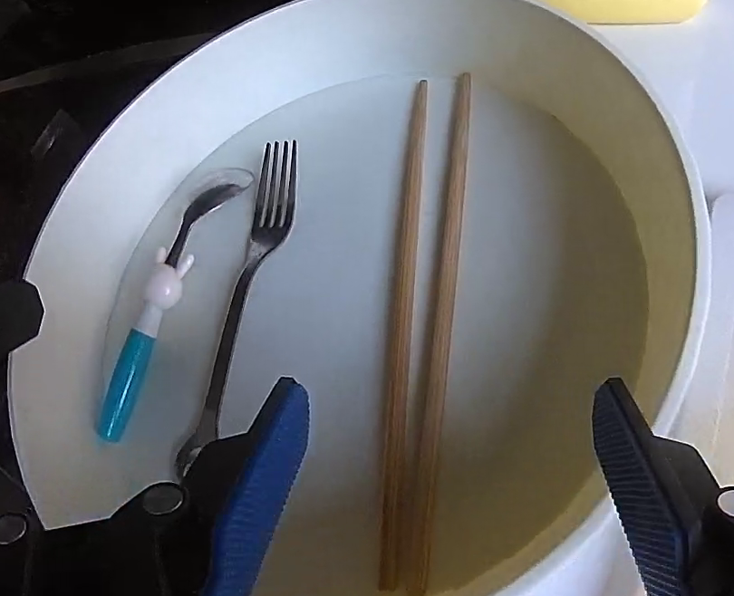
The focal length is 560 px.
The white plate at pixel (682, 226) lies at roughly 14.9 centimetres from the camera.
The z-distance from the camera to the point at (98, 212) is 27.1 centimetres.
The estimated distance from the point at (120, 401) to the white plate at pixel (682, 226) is 23.8 centimetres.
